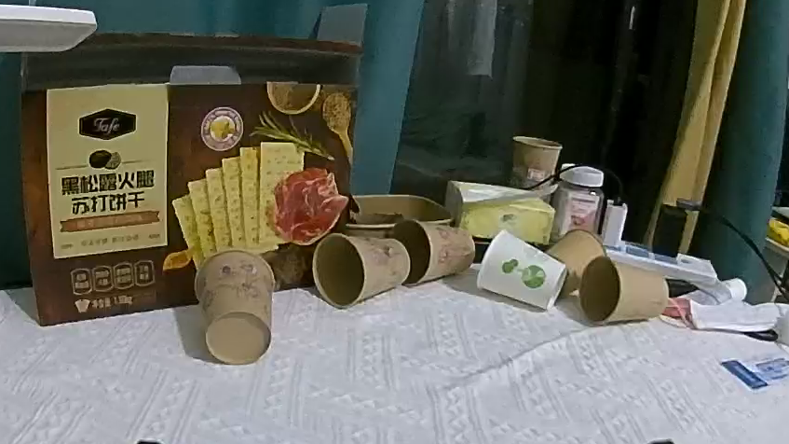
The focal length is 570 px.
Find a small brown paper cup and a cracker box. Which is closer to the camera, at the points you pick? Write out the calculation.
Small brown paper cup: at (613, 290), depth: about 57.9 cm
Cracker box: at (163, 151), depth: about 46.4 cm
Compare the depths: 46.4 < 57.9
Answer: cracker box
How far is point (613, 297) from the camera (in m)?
0.580
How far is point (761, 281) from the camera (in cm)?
116.0
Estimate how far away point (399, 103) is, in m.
0.690
